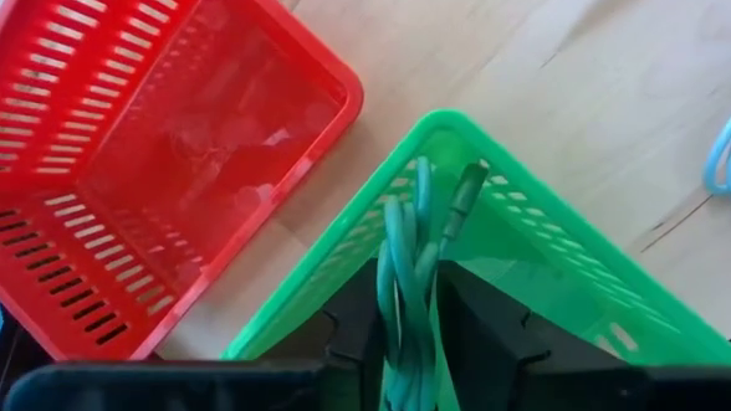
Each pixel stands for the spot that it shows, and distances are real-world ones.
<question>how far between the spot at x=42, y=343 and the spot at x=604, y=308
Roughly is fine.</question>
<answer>Around 0.23 m.</answer>
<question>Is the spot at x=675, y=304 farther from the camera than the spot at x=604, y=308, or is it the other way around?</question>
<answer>The spot at x=604, y=308.</answer>
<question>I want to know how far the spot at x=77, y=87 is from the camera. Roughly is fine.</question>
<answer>Around 0.18 m.</answer>
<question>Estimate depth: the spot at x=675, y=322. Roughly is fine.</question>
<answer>Around 0.11 m.</answer>
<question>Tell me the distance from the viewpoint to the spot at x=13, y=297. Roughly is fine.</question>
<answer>Around 0.16 m.</answer>
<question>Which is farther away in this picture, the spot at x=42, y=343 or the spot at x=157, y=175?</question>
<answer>The spot at x=157, y=175.</answer>
